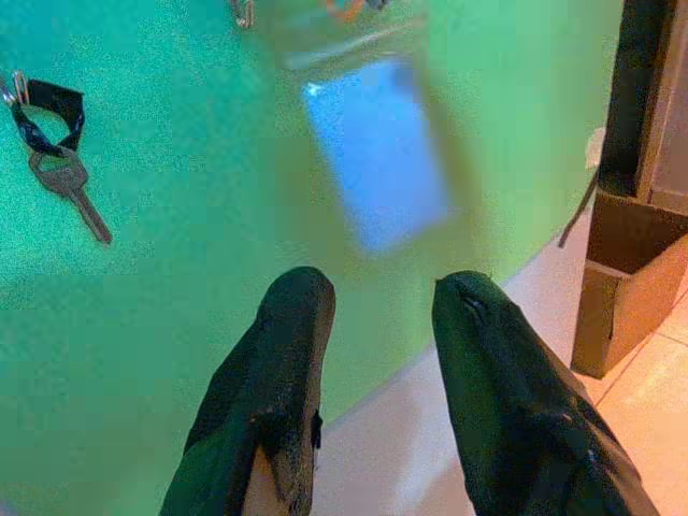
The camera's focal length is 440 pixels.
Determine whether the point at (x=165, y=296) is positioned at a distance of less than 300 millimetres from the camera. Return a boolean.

True

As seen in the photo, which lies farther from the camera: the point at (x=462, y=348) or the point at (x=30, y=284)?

point at (x=30, y=284)

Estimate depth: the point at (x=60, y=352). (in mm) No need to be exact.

187

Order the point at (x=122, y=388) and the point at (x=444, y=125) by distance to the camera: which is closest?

point at (x=122, y=388)

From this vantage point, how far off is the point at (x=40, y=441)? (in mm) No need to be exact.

195

